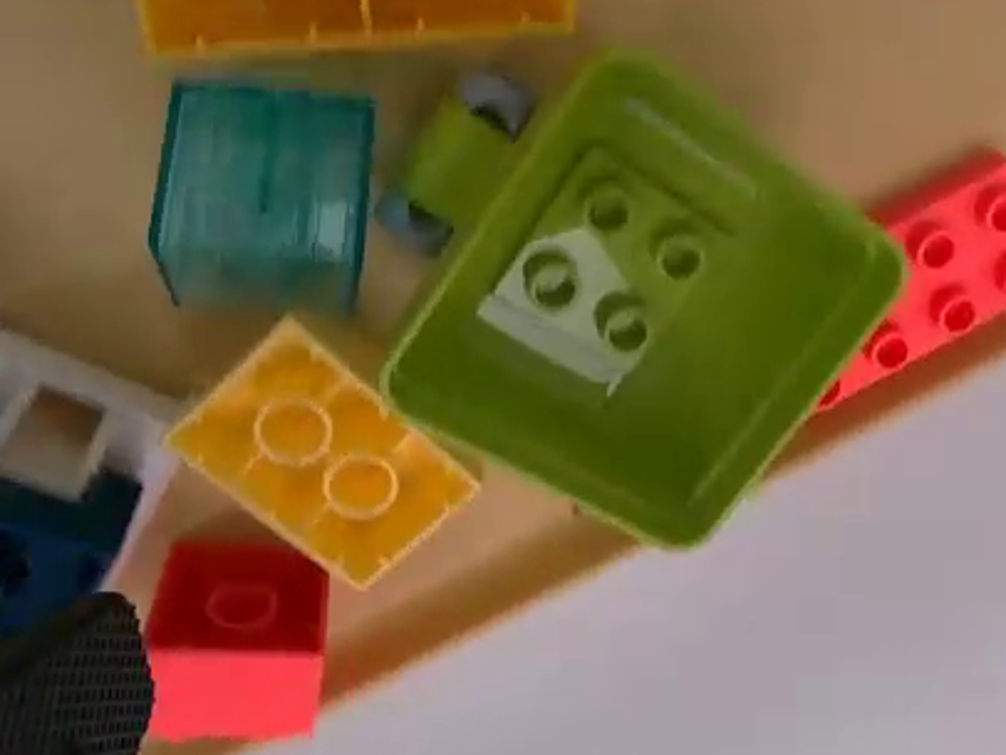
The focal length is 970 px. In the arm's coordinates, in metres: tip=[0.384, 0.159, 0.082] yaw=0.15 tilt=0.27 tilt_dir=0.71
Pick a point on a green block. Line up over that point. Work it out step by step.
Green block: pixel (655, 295)
Where the gripper would land: (514, 370)
Offset right in the image ≈ 0.023 m
Offset up in the image ≈ 0.012 m
Image right, in the arm's axes = (cos(yaw), sin(yaw)) = (cos(0.15), sin(0.15)) = (0.989, 0.149)
Image up, in the arm's axes = (-sin(yaw), cos(yaw)) = (-0.149, 0.989)
Move = offset right × image right + offset up × image up = 0.023 × (0.989, 0.149) + 0.012 × (-0.149, 0.989) = (0.021, 0.015) m
Goal = tip + move = (0.384, 0.159) + (0.021, 0.015) = (0.405, 0.174) m
Length of the move = √(0.021² + 0.015²) = 0.026 m
Lined up already (within 0.02 m)? 0.026 ≥ 0.02, so no
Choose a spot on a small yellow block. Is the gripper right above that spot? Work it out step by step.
Small yellow block: pixel (293, 431)
Where the gripper would land: (514, 370)
Offset right in the image ≈ -0.039 m
Offset up in the image ≈ -0.014 m
Image right, in the arm's axes = (cos(yaw), sin(yaw)) = (cos(0.15), sin(0.15)) = (0.989, 0.149)
Image up, in the arm's axes = (-sin(yaw), cos(yaw)) = (-0.149, 0.989)
Move = offset right × image right + offset up × image up = -0.039 × (0.989, 0.149) + (-0.014) × (-0.149, 0.989) = (-0.036, -0.020) m
Goal = tip + move = (0.384, 0.159) + (-0.036, -0.020) = (0.348, 0.139) m
Length of the move = √((-0.036)² + (-0.020)²) = 0.041 m
Lined up (within 0.02 m)? 0.041 ≥ 0.02, so no
